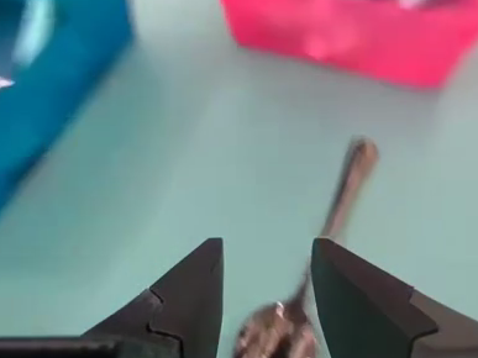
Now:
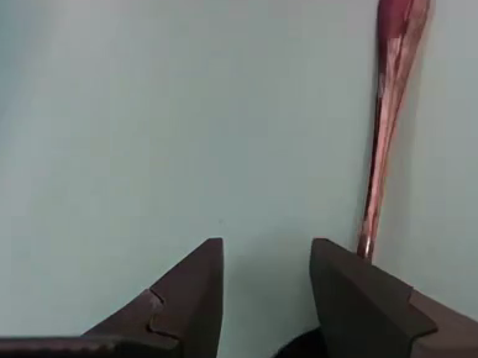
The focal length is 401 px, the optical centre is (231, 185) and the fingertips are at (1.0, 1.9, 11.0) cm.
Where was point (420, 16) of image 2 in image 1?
[369, 162]
